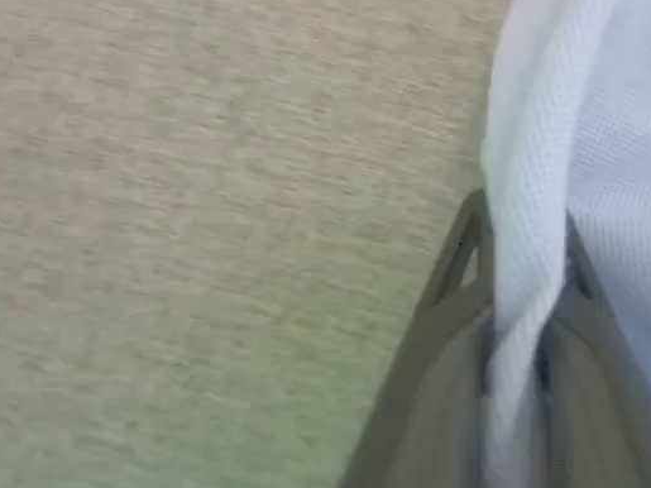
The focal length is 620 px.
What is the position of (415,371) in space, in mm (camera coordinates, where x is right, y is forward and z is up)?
(10, 72, -14)

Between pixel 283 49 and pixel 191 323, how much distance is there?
0.058 meters

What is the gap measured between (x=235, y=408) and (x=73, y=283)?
39 millimetres

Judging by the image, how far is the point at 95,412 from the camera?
0.126 metres

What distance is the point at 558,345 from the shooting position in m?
0.075

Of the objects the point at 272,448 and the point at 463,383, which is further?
the point at 272,448

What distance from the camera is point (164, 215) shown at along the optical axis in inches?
5.16

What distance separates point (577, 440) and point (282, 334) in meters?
0.067

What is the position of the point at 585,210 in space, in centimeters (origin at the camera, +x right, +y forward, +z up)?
(4.3, 9.7, 0.5)

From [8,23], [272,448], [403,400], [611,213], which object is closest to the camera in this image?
[403,400]

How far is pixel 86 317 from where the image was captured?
0.130 meters

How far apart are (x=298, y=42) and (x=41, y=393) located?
0.268 feet

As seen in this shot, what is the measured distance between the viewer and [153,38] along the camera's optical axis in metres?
0.141

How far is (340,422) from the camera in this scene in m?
0.117

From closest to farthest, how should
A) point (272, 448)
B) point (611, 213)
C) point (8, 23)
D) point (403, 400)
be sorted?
1. point (403, 400)
2. point (611, 213)
3. point (272, 448)
4. point (8, 23)

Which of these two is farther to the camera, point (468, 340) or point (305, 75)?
point (305, 75)

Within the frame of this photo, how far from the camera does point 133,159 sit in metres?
0.135

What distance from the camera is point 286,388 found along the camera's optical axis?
120 mm

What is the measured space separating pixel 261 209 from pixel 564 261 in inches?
2.52

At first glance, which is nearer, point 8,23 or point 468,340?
point 468,340

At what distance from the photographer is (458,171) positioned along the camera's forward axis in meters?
0.121

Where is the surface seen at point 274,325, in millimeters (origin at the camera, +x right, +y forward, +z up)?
(-9, 123, -15)
